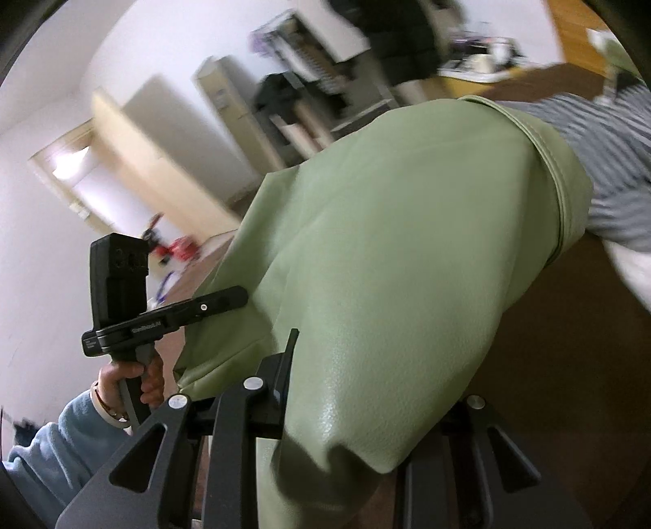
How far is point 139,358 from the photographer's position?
17.8 centimetres

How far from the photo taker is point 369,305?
78 millimetres

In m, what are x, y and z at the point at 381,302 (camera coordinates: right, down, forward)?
(0.018, 0.009, 0.077)

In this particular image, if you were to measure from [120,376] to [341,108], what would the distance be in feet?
6.617

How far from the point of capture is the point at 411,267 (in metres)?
0.077

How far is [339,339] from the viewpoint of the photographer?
78 mm

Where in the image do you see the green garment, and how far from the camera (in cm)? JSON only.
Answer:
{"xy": [407, 243], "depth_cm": 8.1}

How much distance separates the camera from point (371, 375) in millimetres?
66

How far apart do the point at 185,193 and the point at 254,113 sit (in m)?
0.899

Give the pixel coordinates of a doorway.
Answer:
(68, 171)

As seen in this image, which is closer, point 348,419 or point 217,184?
point 348,419

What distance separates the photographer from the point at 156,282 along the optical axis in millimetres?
1748

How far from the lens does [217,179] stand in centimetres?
227.8

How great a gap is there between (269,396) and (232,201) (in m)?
2.677

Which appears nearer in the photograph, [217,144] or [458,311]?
[458,311]

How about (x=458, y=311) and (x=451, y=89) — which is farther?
(x=451, y=89)

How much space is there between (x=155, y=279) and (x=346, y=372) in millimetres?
2194

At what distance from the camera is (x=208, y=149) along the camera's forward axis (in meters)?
2.028

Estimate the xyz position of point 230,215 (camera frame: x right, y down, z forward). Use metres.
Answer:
(-0.786, -0.497, 1.960)
